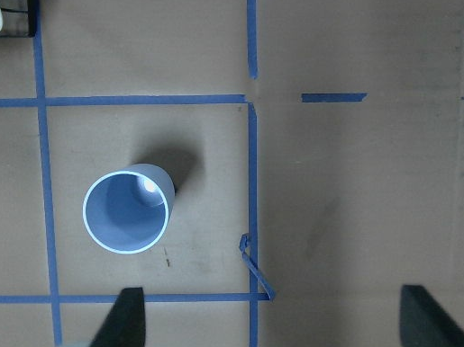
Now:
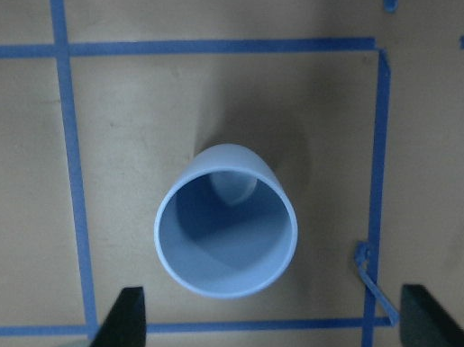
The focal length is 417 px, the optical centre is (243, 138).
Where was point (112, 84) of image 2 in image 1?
[73, 124]
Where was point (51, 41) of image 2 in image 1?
[35, 96]
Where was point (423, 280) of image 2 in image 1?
[291, 264]
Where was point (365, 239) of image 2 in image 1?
[247, 233]
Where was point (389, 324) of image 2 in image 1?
[268, 298]
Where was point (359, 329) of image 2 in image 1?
[247, 302]
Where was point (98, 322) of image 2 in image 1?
[59, 293]
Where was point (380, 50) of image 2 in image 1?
[249, 103]
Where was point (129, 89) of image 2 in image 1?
[84, 127]
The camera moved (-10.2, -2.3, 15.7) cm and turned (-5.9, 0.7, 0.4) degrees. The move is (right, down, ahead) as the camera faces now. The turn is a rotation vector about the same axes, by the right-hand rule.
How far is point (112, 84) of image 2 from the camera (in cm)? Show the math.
In image 1: (73, 124)
Lens distortion: small
Without the rotation = (73, 124) rotated by (5.9, -0.7, -0.4) degrees = (65, 82)
Disparity in x = 65 - 112 = -47 px
Pixels from centre = 65 - 243 = -178 px
Depth = (focal length × move right - pixels from centre × move ahead) / disparity = (417 × (-10.2) - (-178) × 15.7) / (-47) = (-4253.4 - (-2794.6)) / (-47) = -1458.8 / (-47) = 31.0 cm
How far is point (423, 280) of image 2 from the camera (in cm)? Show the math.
In image 1: (291, 264)
Lens distortion: small
Without the rotation = (291, 264) rotated by (5.9, -0.7, -0.4) degrees = (285, 218)
Disparity in x = 285 - 423 = -138 px
Pixels from centre = 285 - 243 = 42 px
Depth = (focal length × move right - pixels from centre × move ahead) / disparity = (417 × (-10.2) - 42 × 15.7) / (-138) = (-4253.4 - 659.4) / (-138) = -4912.8 / (-138) = 35.6 cm
